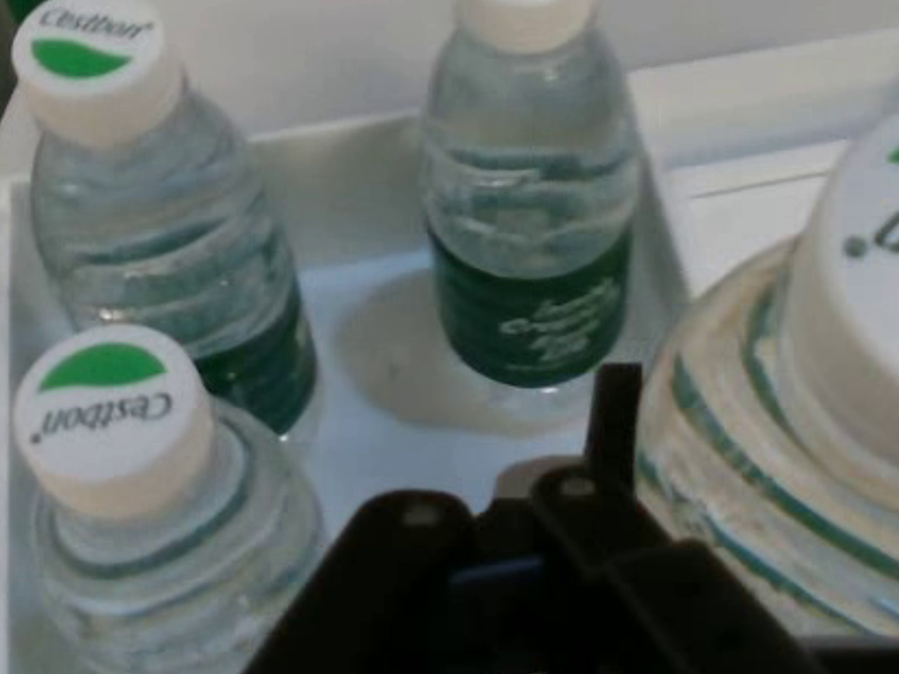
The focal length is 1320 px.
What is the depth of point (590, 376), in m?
0.410
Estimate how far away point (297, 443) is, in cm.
41.0
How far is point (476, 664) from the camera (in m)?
0.129
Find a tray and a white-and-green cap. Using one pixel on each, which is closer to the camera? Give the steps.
Tray: at (745, 134), depth: about 45.3 cm
White-and-green cap: at (99, 68), depth: about 28.0 cm
Compare the depths: 28.0 < 45.3
Answer: white-and-green cap
